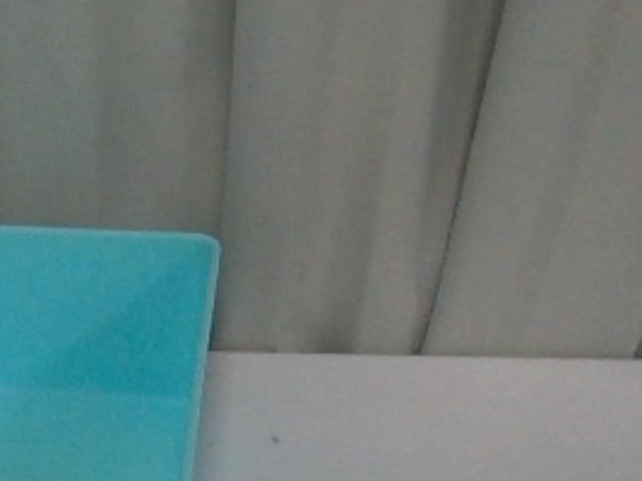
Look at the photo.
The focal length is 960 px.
Give me the range from the camera to the grey curtain @ x=369, y=34. Measure in centimeters. Spell it out.
Answer: forty-nine centimetres
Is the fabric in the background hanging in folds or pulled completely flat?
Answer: It is hanging in loose vertical folds.
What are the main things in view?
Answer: A teal container, a grey curtain and a pale surface
Camera distance of pixel x=453, y=82, in centimeters? Spell it out.
Answer: fifty-one centimetres
Pixel x=328, y=272 closer than 39 centimetres to the lens? Write 1 for yes and 0 for no.
Answer: 0
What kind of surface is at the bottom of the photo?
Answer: A plain, pale flat surface
Work out how far pixel x=234, y=152 is from the camera's viewpoint. Measure in centimeters. Spell it out.
Answer: fifty-one centimetres
